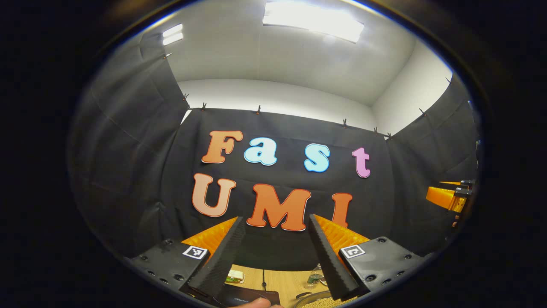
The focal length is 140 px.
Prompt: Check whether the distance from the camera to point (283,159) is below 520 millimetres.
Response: No

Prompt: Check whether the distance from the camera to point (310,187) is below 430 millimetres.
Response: No

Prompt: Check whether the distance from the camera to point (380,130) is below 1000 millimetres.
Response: No

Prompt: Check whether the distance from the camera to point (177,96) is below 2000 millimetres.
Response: Yes

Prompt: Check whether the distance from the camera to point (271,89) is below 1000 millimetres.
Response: No

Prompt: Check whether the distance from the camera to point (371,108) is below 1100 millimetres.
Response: No

